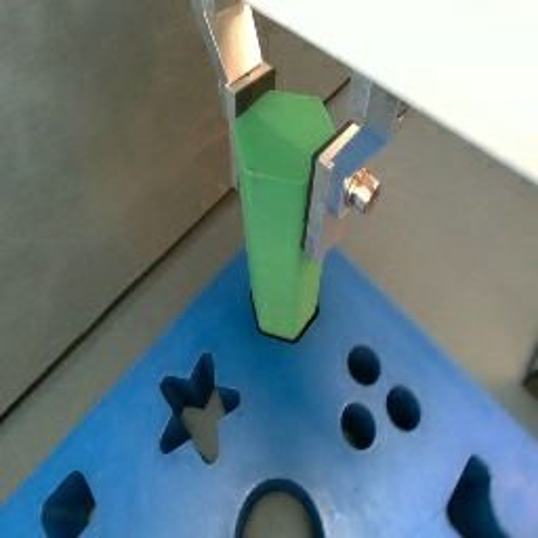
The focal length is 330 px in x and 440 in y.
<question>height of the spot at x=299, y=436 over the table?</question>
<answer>49 millimeters</answer>
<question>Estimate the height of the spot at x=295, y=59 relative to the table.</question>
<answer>31 millimeters</answer>
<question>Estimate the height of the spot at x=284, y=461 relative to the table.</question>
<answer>49 millimeters</answer>
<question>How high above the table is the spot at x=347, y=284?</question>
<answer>50 millimeters</answer>
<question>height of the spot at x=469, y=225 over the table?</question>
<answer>0 millimeters</answer>
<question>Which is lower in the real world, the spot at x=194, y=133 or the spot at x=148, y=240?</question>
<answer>the spot at x=148, y=240</answer>
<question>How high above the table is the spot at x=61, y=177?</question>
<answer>69 millimeters</answer>
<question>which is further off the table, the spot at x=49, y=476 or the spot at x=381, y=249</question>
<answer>the spot at x=49, y=476</answer>
